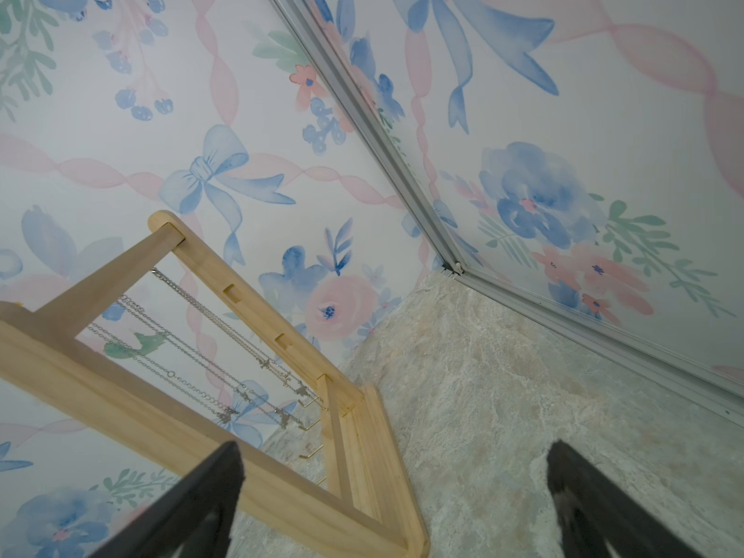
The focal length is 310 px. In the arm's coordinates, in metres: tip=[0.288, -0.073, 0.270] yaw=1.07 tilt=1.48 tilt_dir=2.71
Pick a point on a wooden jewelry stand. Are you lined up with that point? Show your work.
Wooden jewelry stand: pixel (117, 401)
Spot straight below the gripper: below the image
Error right in the image ≈ -0.154 m
Error up in the image ≈ 0.055 m
Image right, in the arm's axes = (cos(yaw), sin(yaw)) = (cos(1.07), sin(1.07)) = (0.480, 0.877)
Image up, in the arm's axes = (-sin(yaw), cos(yaw)) = (-0.877, 0.480)
Move = error right * image right + error up * image up = -0.154 * (0.480, 0.877) + 0.055 * (-0.877, 0.480) = (-0.122, -0.109) m
Goal = tip + move = (0.288, -0.073) + (-0.122, -0.109) = (0.166, -0.182) m
Length of the move = sqrt((-0.122)^2 + (-0.109)^2) = 0.164 m
Lined up (within 0.02 m)? 0.164 >= 0.02, so no
